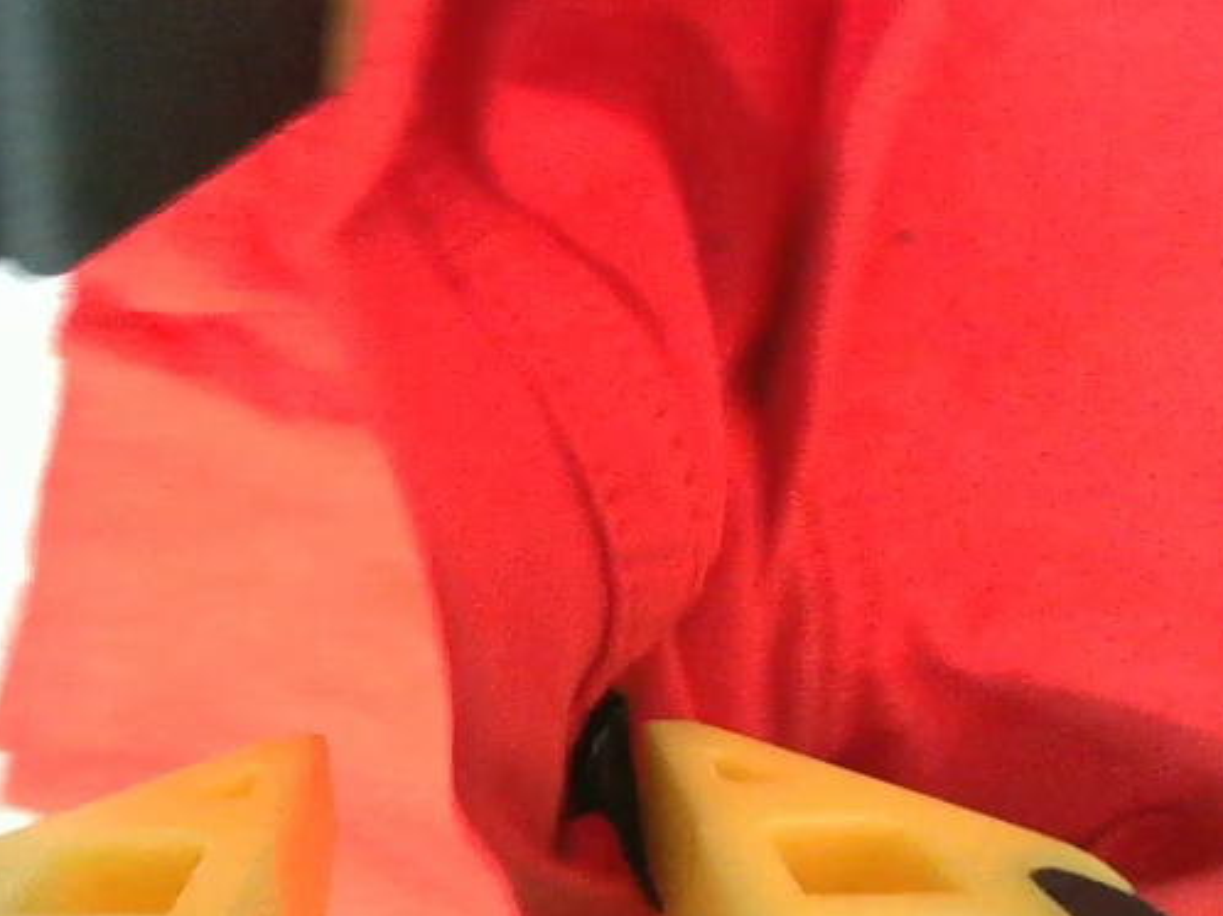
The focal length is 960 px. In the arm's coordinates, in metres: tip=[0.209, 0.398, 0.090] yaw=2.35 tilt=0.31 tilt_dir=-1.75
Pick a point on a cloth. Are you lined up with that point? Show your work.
Cloth: pixel (762, 232)
Spot straight below the gripper: (552, 554)
Offset right in the picture ≈ 0.030 m
Offset up in the picture ≈ 0.050 m
Picture right, in the arm's axes = (cos(yaw), sin(yaw)) = (cos(2.35), sin(2.35)) = (-0.703, 0.711)
Picture up, in the arm's axes = (-sin(yaw), cos(yaw)) = (-0.711, -0.703)
Move = offset right · picture right + offset up · picture up = 0.030 · (-0.703, 0.711) + 0.050 · (-0.711, -0.703) = (-0.057, -0.014) m
Target = tip + move = (0.209, 0.398) + (-0.057, -0.014) = (0.152, 0.384) m
Length of the move = √((-0.057)² + (-0.014)²) = 0.059 m
Lined up (within 0.02 m)? 0.059 ≥ 0.02, so no
